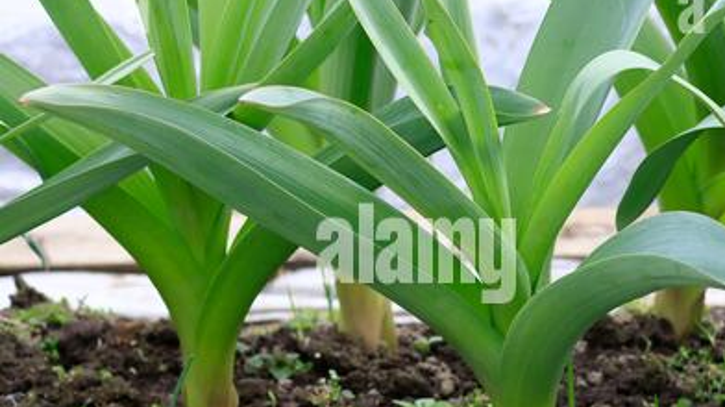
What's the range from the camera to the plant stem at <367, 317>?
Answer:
4.9 ft
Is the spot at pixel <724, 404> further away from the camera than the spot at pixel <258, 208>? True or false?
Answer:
true
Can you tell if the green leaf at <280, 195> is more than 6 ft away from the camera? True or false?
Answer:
false
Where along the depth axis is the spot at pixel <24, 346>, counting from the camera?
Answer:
4.9 ft
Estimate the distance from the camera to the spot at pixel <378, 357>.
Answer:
4.8 ft
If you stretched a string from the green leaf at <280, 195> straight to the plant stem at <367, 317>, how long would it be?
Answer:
1.3 ft
